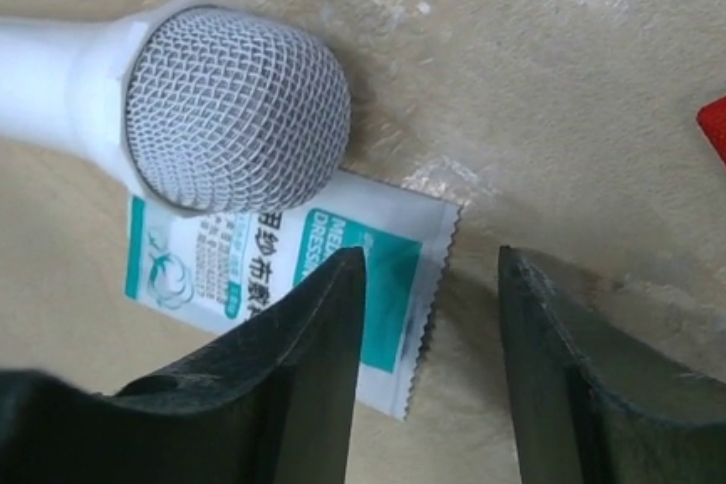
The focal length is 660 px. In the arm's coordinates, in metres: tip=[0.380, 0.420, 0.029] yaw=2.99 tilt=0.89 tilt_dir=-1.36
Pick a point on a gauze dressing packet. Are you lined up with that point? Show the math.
Gauze dressing packet: pixel (215, 270)
Going straight down, the gripper lands at: (445, 257)
Gap right in the picture ≈ -0.069 m
Gap up in the picture ≈ -0.007 m
Picture right, in the arm's axes = (cos(yaw), sin(yaw)) = (cos(2.99), sin(2.99)) = (-0.989, 0.151)
Picture up, in the arm's axes = (-sin(yaw), cos(yaw)) = (-0.151, -0.989)
Move = gap right · picture right + gap up · picture up = -0.069 · (-0.989, 0.151) + (-0.007) · (-0.151, -0.989) = (0.069, -0.003) m
Goal = tip + move = (0.380, 0.420) + (0.069, -0.003) = (0.449, 0.417) m
Distance to move = √(0.069² + (-0.003)²) = 0.069 m
Lined up (within 0.02 m)? 0.069 ≥ 0.02, so no
